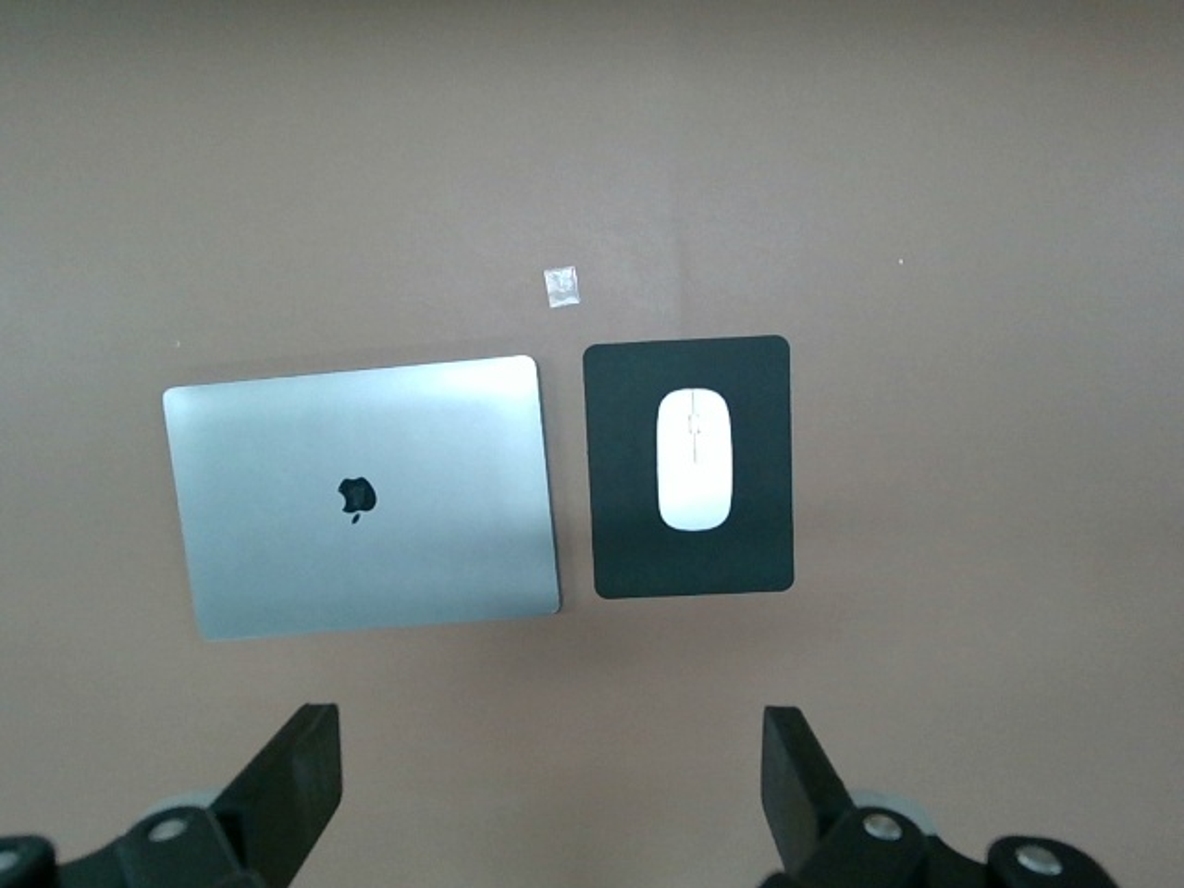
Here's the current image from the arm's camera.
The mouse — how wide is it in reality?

59 mm

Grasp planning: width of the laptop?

207 mm

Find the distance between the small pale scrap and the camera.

562 mm

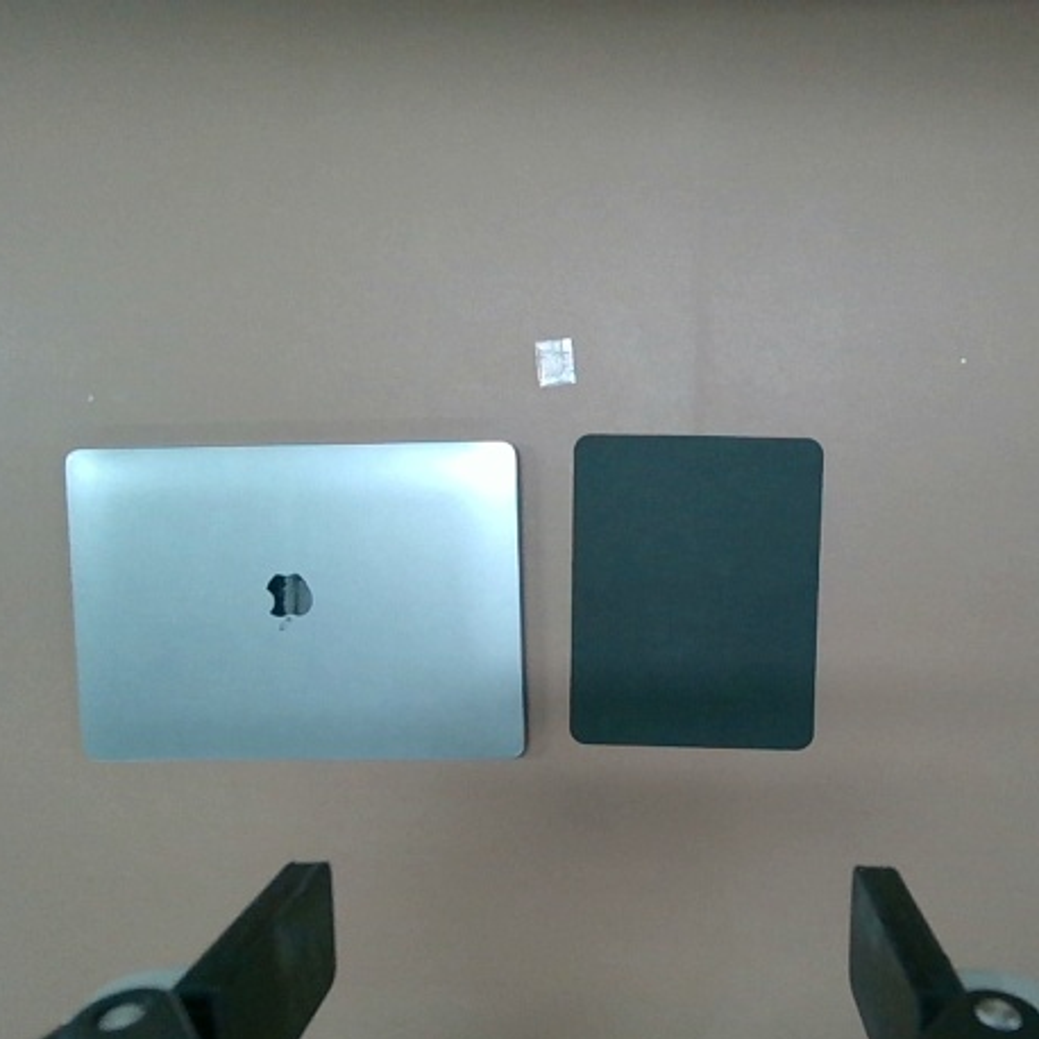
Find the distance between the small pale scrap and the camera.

572 mm

